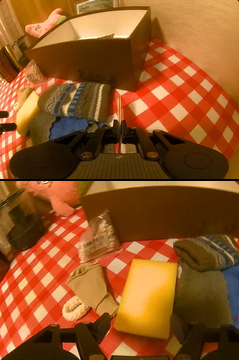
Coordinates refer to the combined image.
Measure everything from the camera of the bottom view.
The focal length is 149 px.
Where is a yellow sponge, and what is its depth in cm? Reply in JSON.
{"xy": [148, 295], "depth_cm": 19.1}
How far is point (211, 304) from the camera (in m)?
0.188
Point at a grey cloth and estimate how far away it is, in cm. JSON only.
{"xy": [202, 296], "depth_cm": 19.4}
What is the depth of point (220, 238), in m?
0.252
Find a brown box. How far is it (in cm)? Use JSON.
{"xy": [168, 212], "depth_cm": 23.5}
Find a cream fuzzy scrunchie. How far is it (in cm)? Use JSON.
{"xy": [73, 308], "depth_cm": 22.1}
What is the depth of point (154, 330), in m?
0.171
